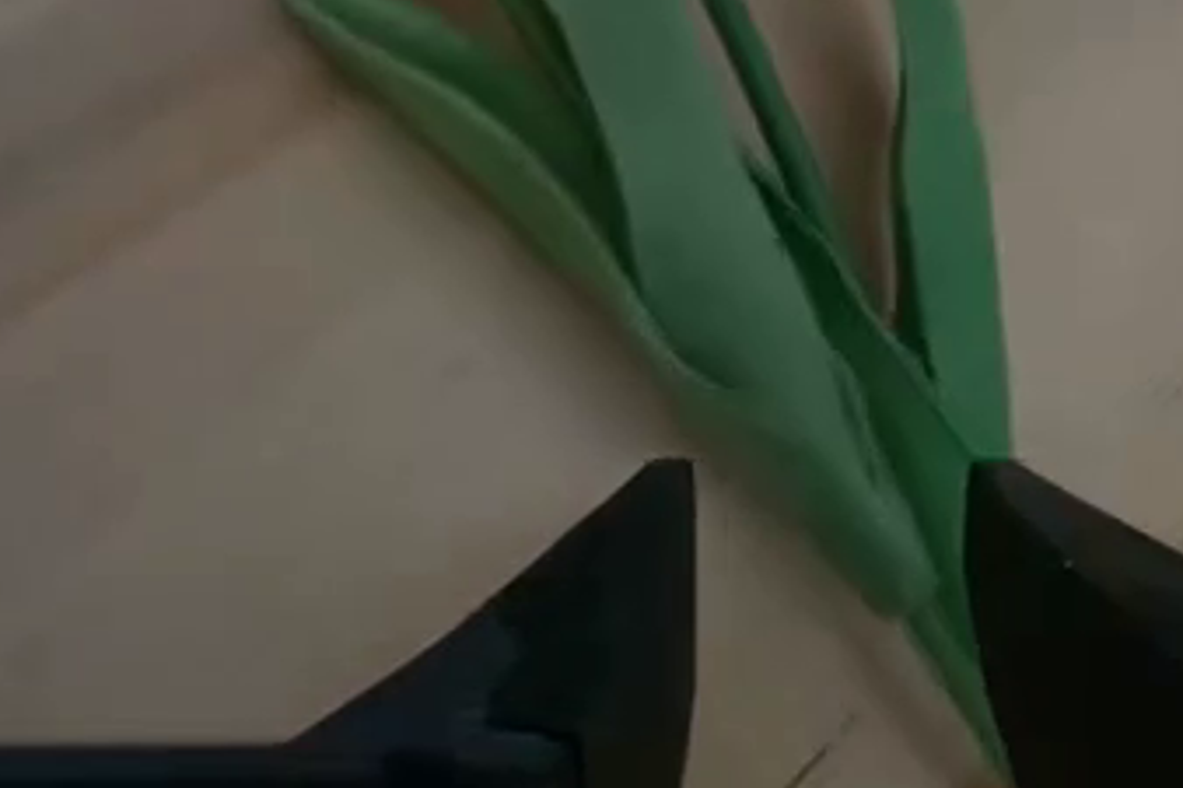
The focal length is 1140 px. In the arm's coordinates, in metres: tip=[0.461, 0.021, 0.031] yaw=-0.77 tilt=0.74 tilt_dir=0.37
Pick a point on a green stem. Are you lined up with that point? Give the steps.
Green stem: at (799, 309)
Spot straight below the gripper: (743, 545)
Error right in the picture ~ 0.000 m
Error up in the picture ~ 0.023 m
Picture right, in the arm's axes = (cos(yaw), sin(yaw)) = (cos(-0.77), sin(-0.77)) = (0.718, -0.696)
Picture up, in the arm's axes = (-sin(yaw), cos(yaw)) = (0.696, 0.718)
Move = error right * picture right + error up * picture up = 0.000 * (0.718, -0.696) + 0.023 * (0.696, 0.718) = (0.016, 0.017) m
Goal = tip + move = (0.461, 0.021) + (0.016, 0.017) = (0.477, 0.038) m
Length of the move = sqrt(0.016**2 + 0.017**2) = 0.023 m
Lined up (within 0.02 m)? 0.023 >= 0.02, so no
